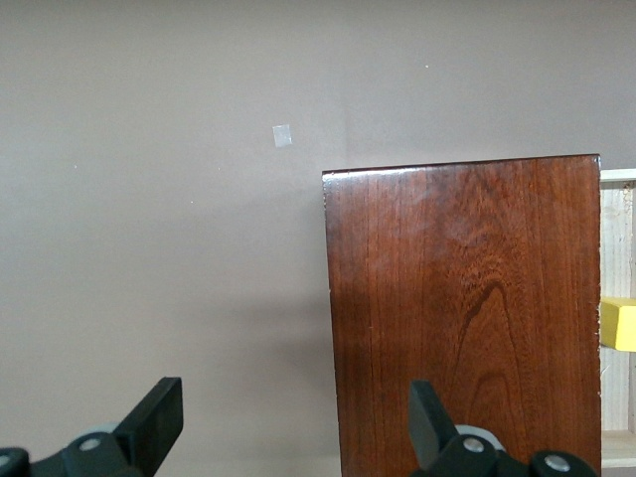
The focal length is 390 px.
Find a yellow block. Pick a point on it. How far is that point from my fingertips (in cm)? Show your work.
Where the fingertips would meet: at (296, 388), depth ≈ 16.4 cm
Yellow block: at (617, 310), depth ≈ 40.0 cm
Forward = object depth − fingertip depth = 40.0 − 16.4 = 23.6 cm
Right of the fingertips ≈ 32.1 cm
Down from the fingertips ≈ 0.9 cm
Distance = √(forward² + right² + down²) = √(23.6² + 32.1² + 0.9²) = 39.9 cm
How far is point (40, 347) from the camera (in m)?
0.596
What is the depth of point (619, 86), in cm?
53.8
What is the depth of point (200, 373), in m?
0.593
